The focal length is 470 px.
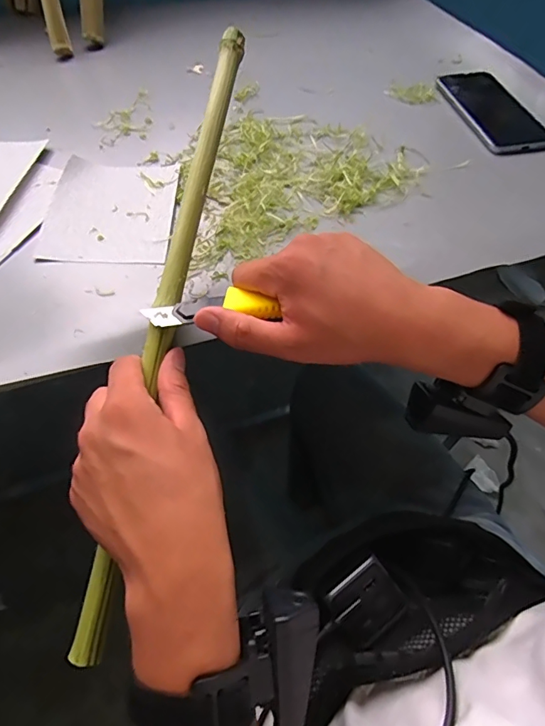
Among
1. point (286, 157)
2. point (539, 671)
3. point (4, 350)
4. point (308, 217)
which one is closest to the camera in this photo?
point (539, 671)

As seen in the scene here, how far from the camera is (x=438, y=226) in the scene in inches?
16.97

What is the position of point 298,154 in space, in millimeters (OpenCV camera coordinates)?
(27, -217, 485)

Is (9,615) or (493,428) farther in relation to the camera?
(9,615)

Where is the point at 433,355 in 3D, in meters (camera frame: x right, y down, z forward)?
(0.098, -0.004, 0.286)

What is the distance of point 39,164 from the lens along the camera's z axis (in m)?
0.452

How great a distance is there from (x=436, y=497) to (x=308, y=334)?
320 mm

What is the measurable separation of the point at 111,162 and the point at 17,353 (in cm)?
24.5

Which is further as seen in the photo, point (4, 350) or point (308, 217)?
point (308, 217)

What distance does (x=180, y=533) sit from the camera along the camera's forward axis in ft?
0.777

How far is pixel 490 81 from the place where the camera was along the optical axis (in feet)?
1.909

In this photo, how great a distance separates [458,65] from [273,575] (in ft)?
2.191

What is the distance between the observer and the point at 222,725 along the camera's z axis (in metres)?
0.223

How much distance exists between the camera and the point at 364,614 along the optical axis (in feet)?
1.161

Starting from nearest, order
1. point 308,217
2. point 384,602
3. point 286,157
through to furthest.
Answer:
point 384,602 → point 308,217 → point 286,157

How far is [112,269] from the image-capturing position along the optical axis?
0.374 meters

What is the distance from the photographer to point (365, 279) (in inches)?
11.41

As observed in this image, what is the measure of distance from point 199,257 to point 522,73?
1.665 feet

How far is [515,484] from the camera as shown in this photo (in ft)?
3.860

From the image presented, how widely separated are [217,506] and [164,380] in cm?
9.2

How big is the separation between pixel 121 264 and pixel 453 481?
429 millimetres

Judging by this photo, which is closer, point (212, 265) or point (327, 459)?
point (212, 265)

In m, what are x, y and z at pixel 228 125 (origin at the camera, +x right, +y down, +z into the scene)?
(-0.049, -0.262, 0.513)
